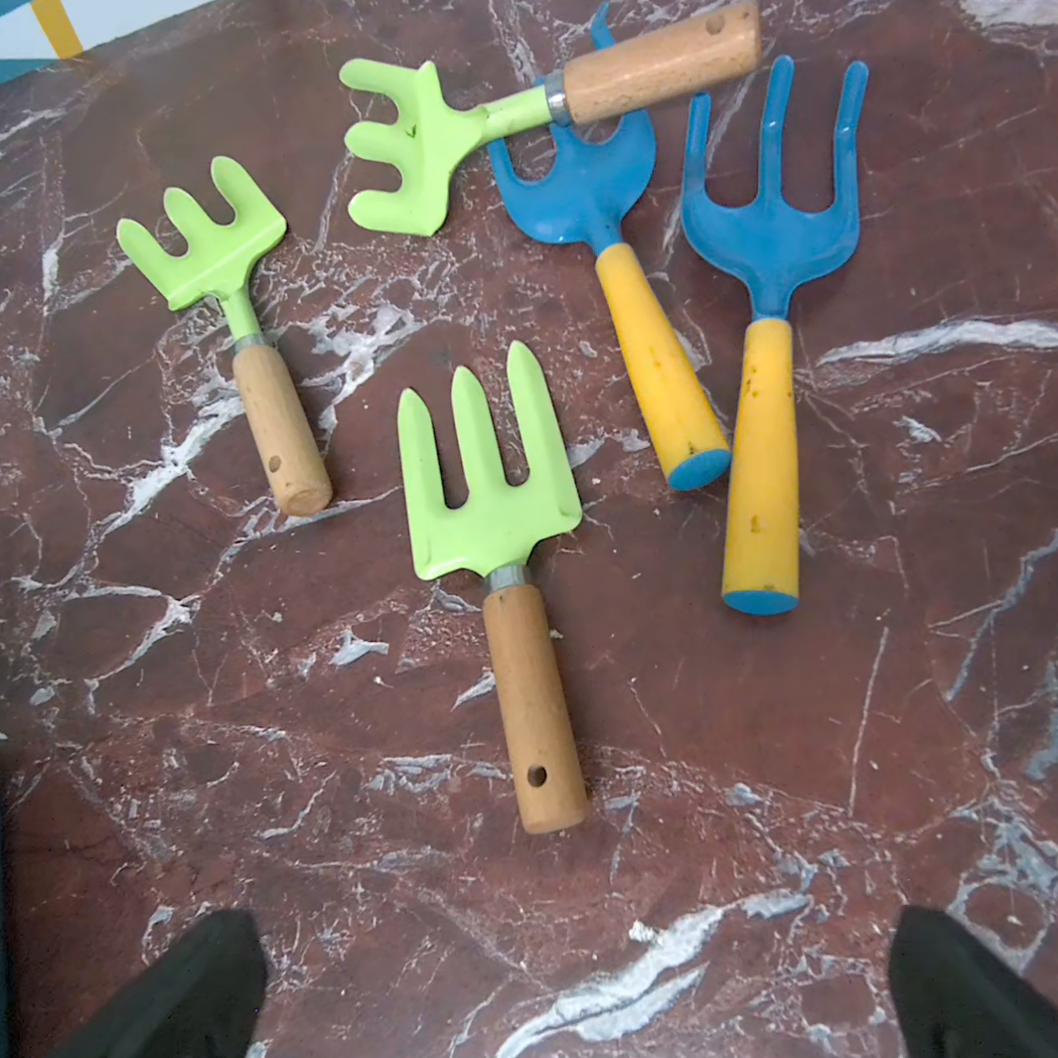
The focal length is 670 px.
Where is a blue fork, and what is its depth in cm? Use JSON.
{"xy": [770, 241], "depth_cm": 26.8}
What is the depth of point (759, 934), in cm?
21.9
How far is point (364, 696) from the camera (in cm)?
27.2
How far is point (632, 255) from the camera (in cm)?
27.9
